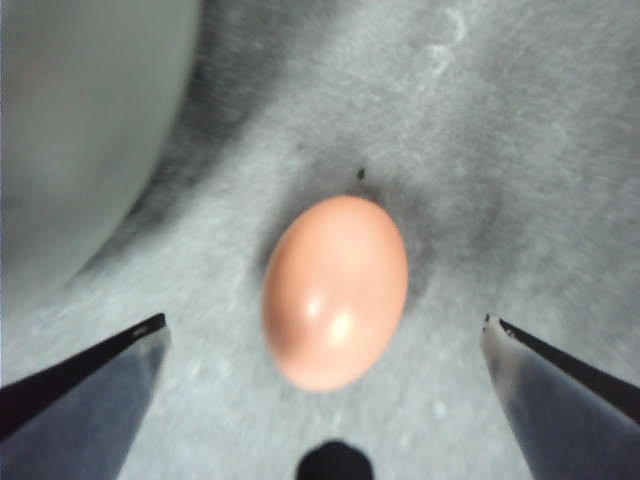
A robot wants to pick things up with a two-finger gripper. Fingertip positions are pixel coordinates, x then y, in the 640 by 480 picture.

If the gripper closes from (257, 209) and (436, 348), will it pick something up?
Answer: Yes

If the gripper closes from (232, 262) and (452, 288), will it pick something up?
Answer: Yes

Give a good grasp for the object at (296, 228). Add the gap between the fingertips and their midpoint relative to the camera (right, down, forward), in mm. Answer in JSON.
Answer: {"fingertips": [[243, 280], [438, 294]], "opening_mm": 67, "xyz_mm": [3, 17, 154]}

